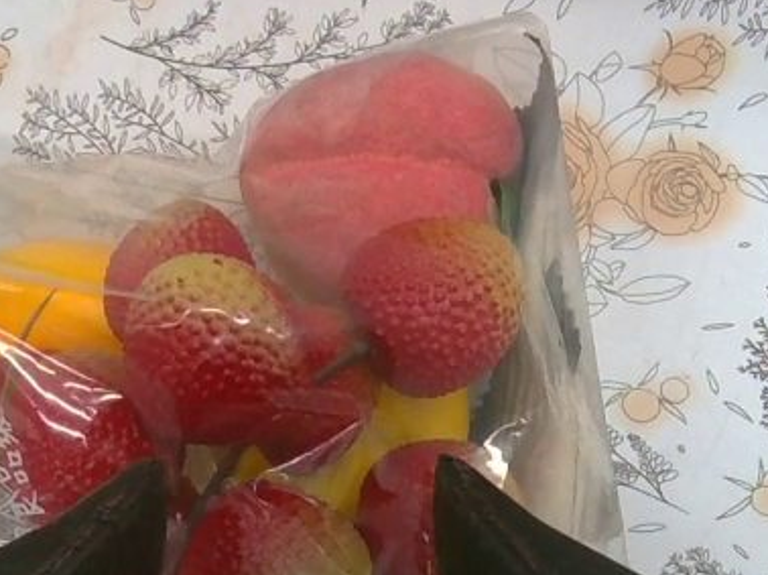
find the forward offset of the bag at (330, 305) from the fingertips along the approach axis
Approx. 3.0cm.

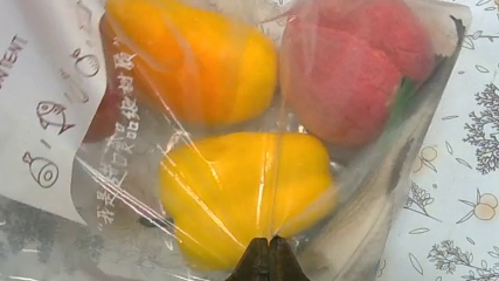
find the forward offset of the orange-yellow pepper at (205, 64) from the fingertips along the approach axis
Approx. 10.1cm.

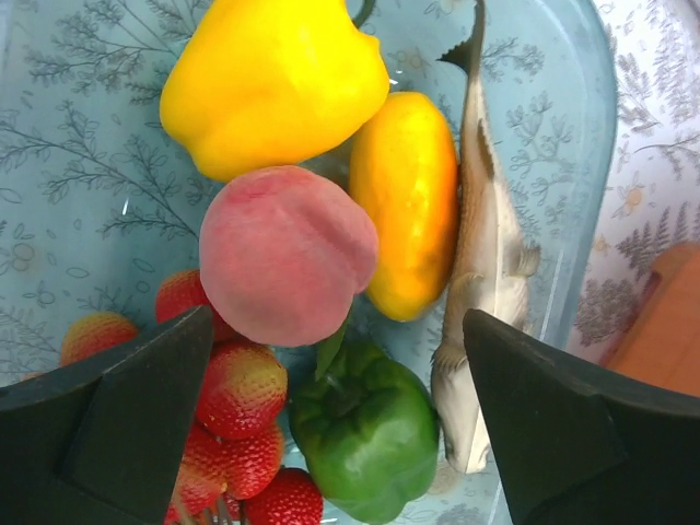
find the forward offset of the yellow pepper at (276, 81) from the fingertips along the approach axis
Approx. 6.6cm.

